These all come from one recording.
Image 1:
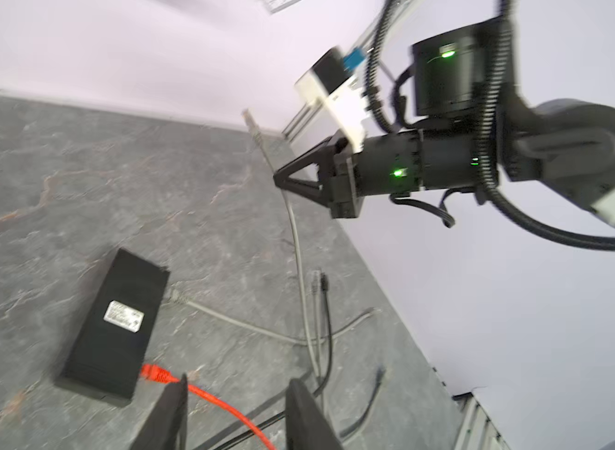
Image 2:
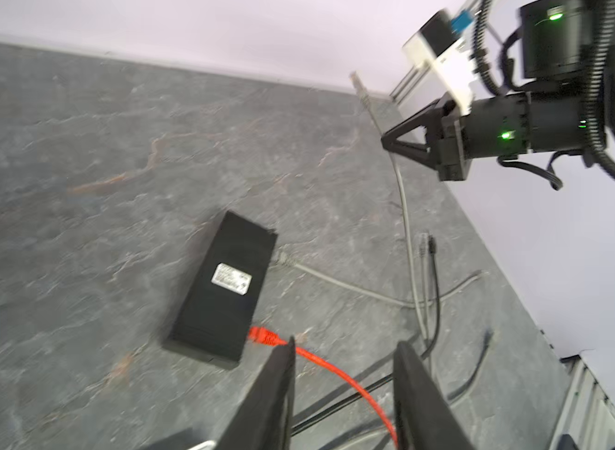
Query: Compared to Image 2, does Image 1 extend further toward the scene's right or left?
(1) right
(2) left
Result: (1) right
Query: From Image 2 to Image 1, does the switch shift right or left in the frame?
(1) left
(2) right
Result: (1) left
